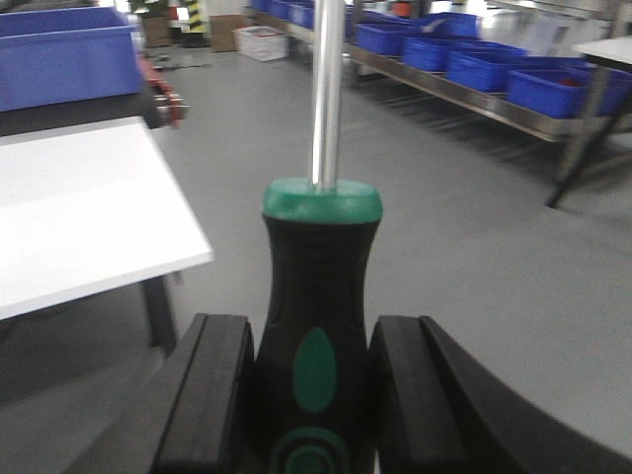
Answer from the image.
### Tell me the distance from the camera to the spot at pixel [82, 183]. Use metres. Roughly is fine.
1.0 m

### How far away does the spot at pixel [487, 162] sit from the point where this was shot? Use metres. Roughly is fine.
2.7 m

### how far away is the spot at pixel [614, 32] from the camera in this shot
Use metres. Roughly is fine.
2.0 m

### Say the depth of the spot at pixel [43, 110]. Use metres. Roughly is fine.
1.2 m

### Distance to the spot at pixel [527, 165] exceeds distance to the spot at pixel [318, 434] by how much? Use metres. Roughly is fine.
2.5 m

